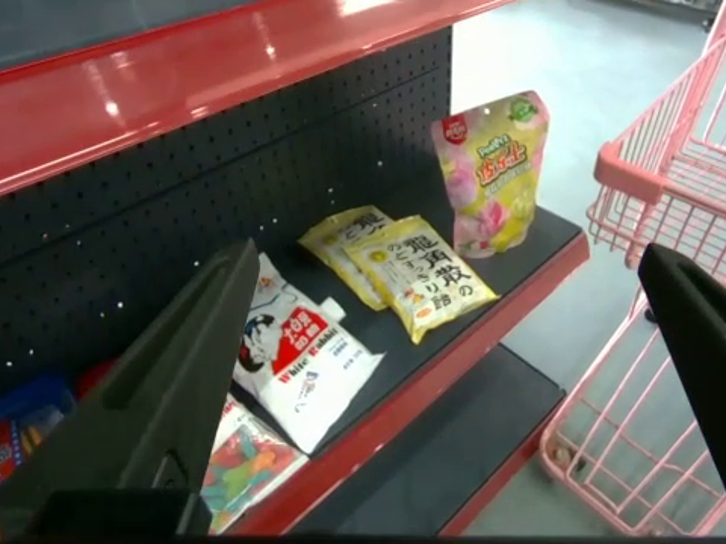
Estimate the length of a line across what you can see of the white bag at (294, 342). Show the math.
Real span ≈ 11.9 cm
Opposite edges: (251, 393), (323, 310)
Span in pixels = √((323 - 251)² + (393 - 310)²) = 110 px
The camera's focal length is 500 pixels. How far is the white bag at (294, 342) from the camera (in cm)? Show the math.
Distance = focal length · real span / span in pixels = 500 · 11.9 / 110 = 54.1 cm
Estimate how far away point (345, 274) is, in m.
0.658
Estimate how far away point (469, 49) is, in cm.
250.8
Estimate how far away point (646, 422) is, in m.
0.982
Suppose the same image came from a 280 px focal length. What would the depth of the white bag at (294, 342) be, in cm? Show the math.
Distance = focal length · real span / span in pixels = 280 · 11.9 / 110 = 30.3 cm
